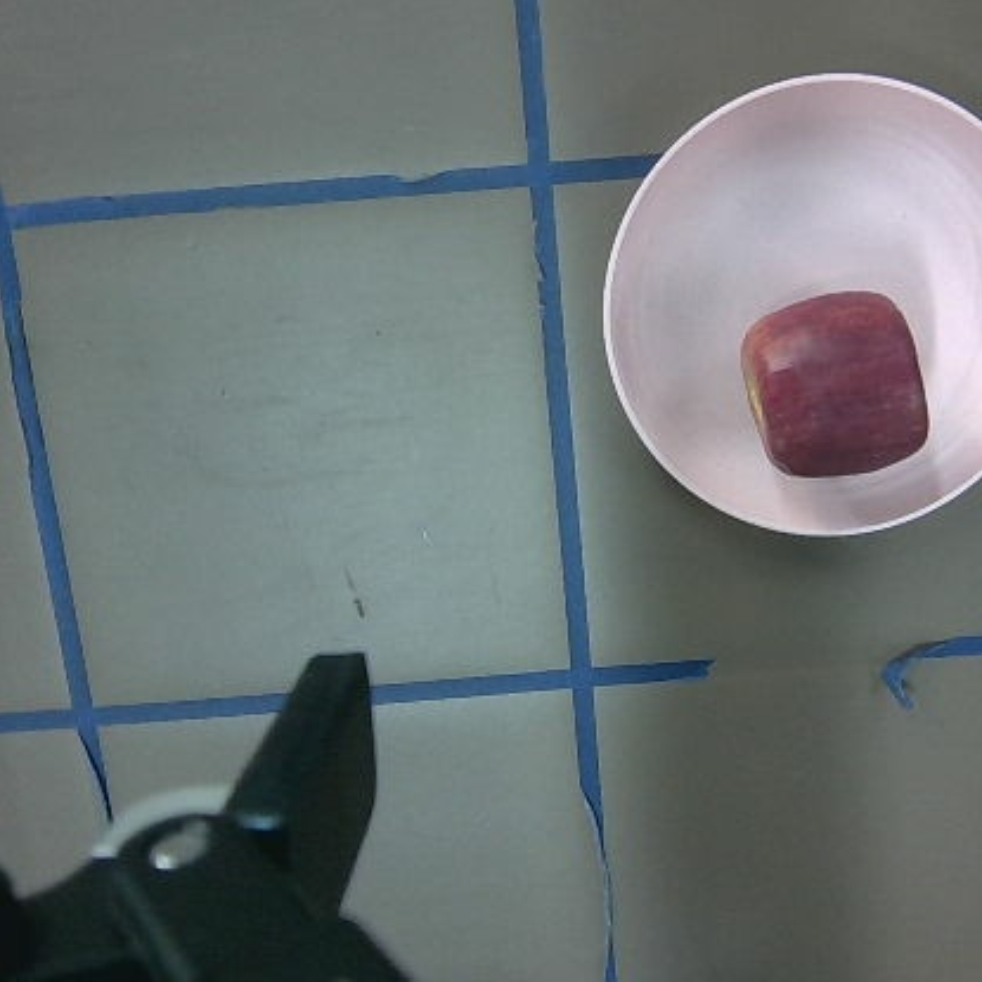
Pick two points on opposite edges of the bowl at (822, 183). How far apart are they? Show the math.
Physical size ≈ 19.6 cm
Edge pixels: (834, 74), (834, 535)
Size in pixels = 535 - 74 = 461 px
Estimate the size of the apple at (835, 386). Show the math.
Physical size ≈ 7.1 cm
Edge pixels: (814, 297), (855, 472)
Size in pixels = sqrt((855 - 814)^2 + (472 - 297)^2) = 180 px
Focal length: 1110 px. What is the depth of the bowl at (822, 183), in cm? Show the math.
Depth = focal length * physical size / size in pixels = 1110 * 19.6 / 461 = 47.2 cm
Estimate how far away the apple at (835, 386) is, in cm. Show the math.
Depth = focal length * physical size / size in pixels = 1110 * 7.1 / 180 = 43.8 cm
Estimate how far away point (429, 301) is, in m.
0.491
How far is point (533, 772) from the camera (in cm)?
53.7
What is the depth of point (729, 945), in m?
0.558
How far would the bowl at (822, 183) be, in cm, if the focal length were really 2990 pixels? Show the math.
Depth = focal length * physical size / size in pixels = 2990 * 19.6 / 461 = 127.1 cm
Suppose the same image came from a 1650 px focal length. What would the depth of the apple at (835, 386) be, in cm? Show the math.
Depth = focal length * physical size / size in pixels = 1650 * 7.1 / 180 = 65.1 cm
